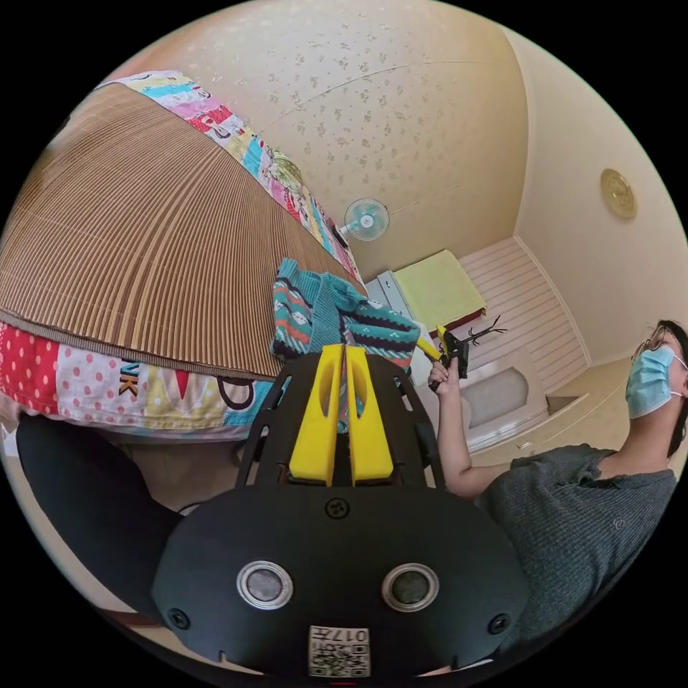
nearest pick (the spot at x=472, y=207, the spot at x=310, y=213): The spot at x=310, y=213.
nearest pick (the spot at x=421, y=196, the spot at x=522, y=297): The spot at x=421, y=196.
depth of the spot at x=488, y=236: 2.31 m.
